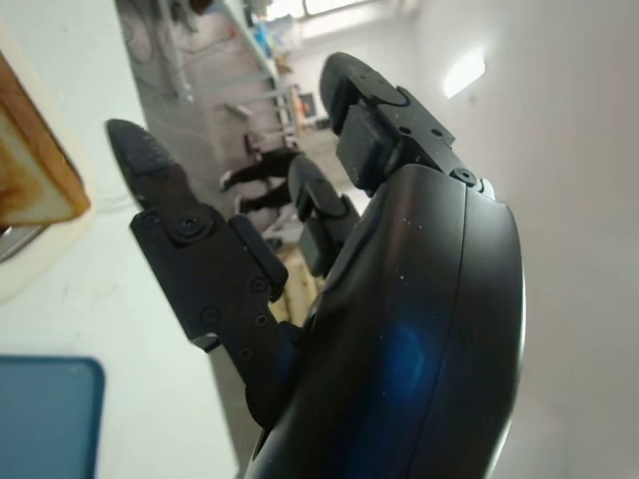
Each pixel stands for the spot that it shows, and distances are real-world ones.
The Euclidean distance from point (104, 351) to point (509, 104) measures 3.0m.
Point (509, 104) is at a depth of 2.4m.
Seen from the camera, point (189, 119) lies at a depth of 2.7m.
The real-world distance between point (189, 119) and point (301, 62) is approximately 1.5m.
